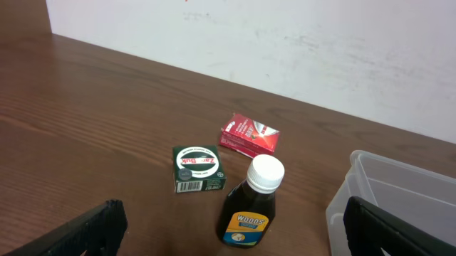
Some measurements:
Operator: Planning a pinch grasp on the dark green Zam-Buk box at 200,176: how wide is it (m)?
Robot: 0.061 m
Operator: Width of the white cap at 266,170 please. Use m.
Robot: 0.028 m
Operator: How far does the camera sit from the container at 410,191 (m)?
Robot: 0.306 m
